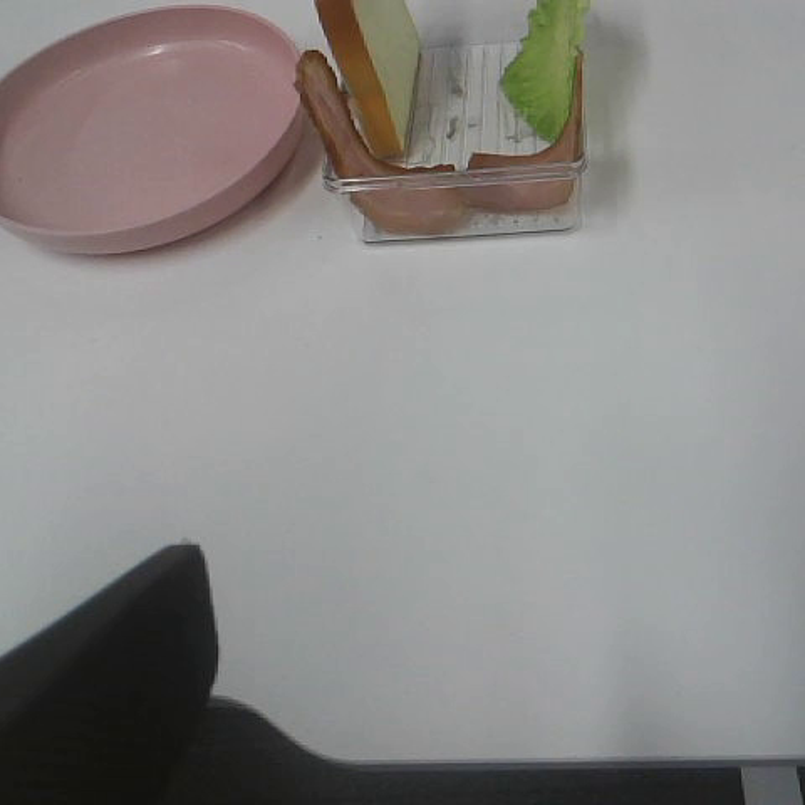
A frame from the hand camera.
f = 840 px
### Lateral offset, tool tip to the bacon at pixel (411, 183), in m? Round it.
0.04 left

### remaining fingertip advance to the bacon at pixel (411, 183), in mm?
319

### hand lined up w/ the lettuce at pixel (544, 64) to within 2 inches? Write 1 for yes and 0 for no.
0

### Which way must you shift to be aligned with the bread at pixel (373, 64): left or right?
left

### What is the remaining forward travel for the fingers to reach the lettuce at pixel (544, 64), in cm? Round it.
37

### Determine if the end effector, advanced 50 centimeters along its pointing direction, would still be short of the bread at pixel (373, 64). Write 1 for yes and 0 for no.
0

